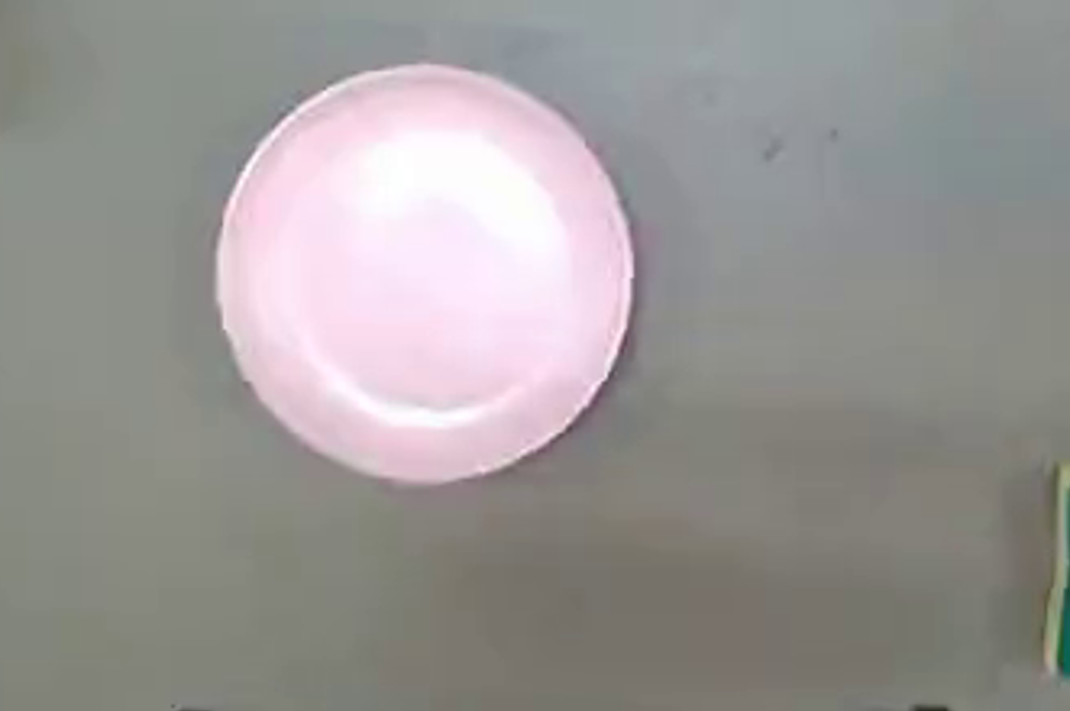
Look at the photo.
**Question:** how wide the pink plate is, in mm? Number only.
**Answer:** 199

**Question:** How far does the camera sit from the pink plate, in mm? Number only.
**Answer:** 621

